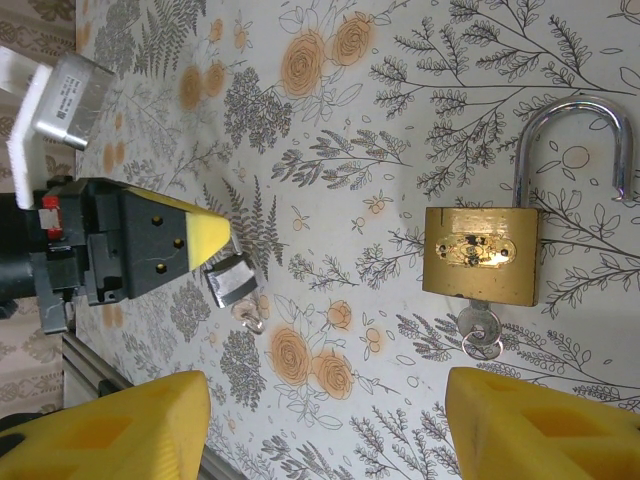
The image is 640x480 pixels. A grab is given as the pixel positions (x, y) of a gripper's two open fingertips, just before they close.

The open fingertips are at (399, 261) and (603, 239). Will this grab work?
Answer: Yes

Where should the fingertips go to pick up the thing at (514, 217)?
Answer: [[413, 248], [575, 260]]

